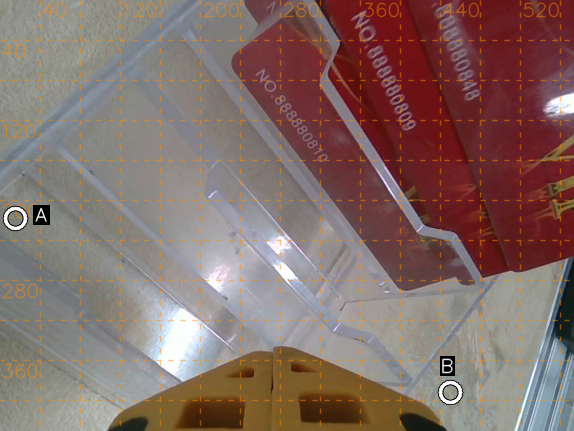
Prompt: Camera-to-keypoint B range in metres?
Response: 0.209 metres

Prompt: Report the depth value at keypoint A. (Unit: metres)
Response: 0.097 metres

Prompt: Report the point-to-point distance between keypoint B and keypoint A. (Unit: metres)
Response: 0.208 metres

